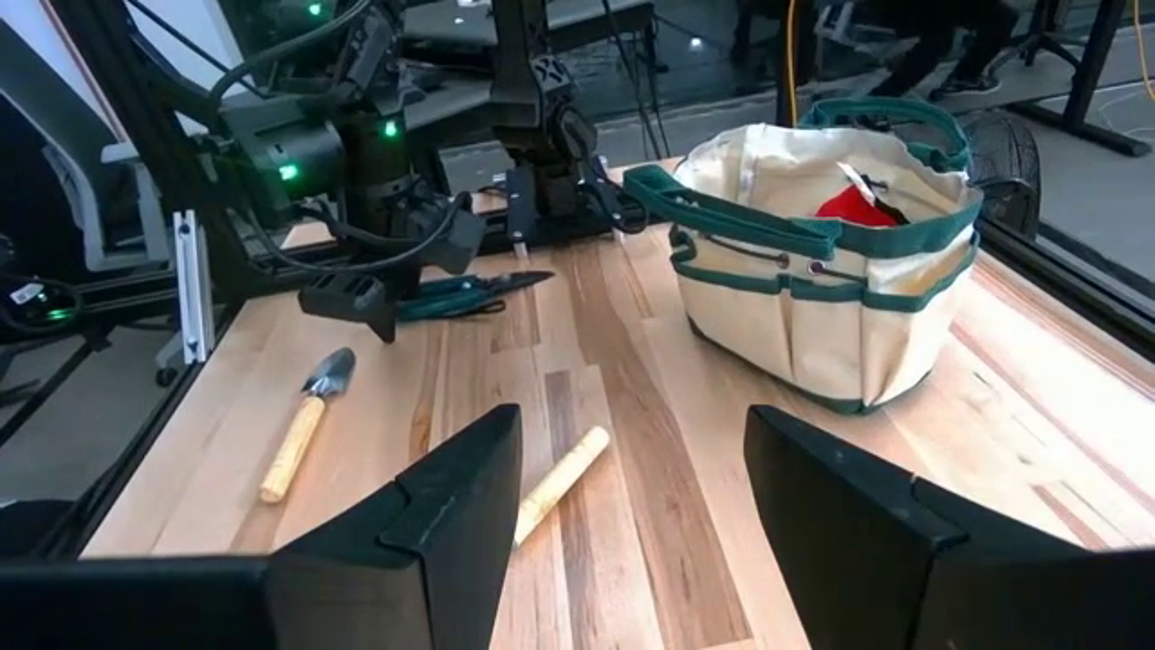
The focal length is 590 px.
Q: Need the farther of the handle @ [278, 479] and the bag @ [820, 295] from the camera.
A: My answer is the handle.
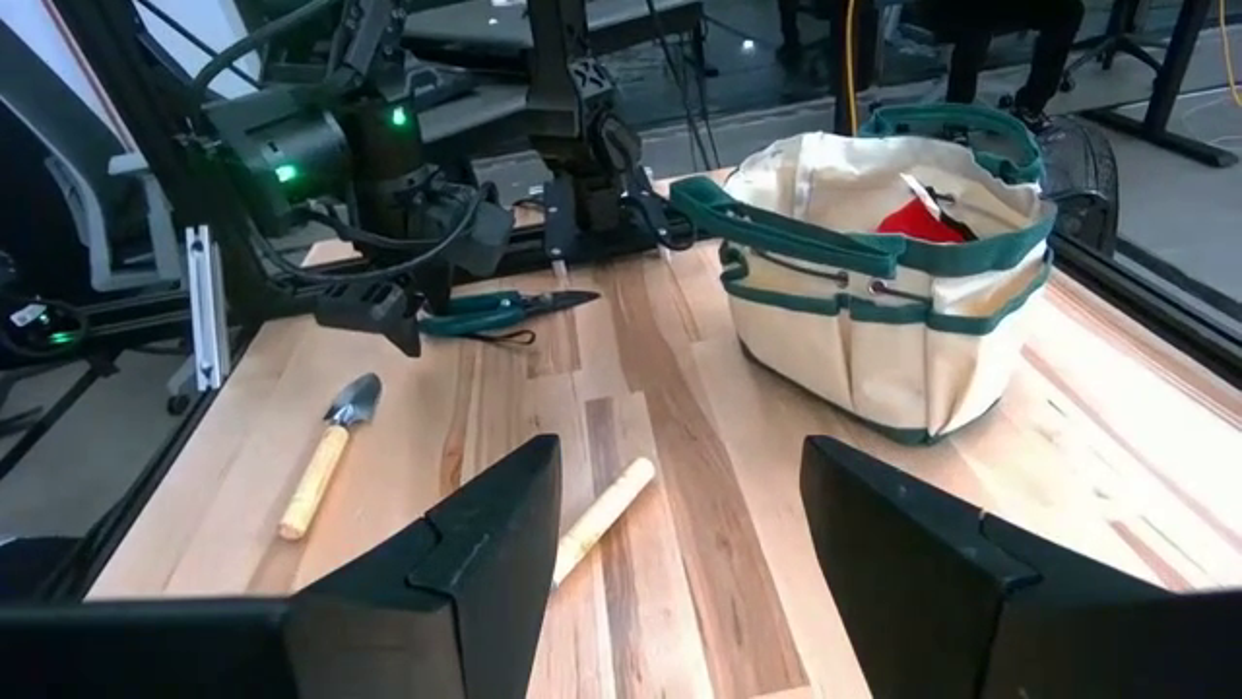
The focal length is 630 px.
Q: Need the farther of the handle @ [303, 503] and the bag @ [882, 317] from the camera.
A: My answer is the handle.
